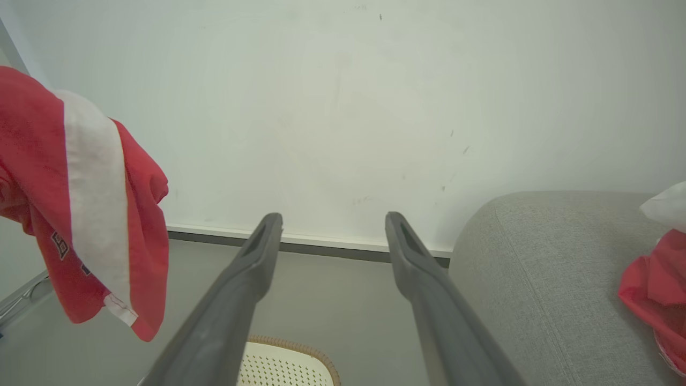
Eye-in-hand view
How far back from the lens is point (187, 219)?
approximately 85.8 cm
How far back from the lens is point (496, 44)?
approximately 43.4 cm
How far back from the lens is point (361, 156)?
approximately 60.1 cm
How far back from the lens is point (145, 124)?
approximately 68.8 cm
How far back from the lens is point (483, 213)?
approximately 44.3 cm
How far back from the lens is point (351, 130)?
approximately 57.3 cm
